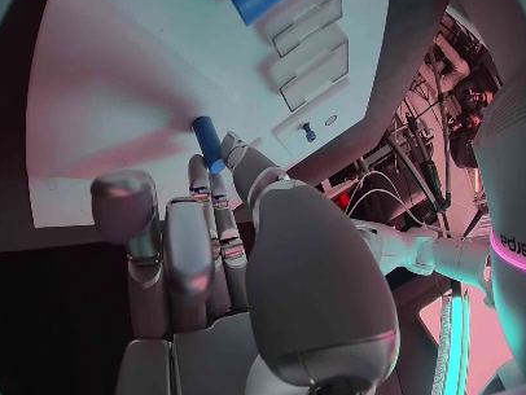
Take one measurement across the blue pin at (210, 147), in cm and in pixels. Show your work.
True size ≈ 4.6 cm
Edge pixels: (199, 116), (220, 172)
Apparent size = √((220 − 199)² + (172 − 116)²) = 60 px
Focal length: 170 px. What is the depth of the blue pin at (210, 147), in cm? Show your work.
Distance = focal length × true size / apparent size = 170 × 4.6 / 60 = 13.0 cm
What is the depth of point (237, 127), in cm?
18.1
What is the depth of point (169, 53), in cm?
8.2
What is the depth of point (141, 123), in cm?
11.2
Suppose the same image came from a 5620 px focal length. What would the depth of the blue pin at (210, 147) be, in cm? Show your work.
Distance = focal length × true size / apparent size = 5620 × 4.6 / 60 = 430.9 cm
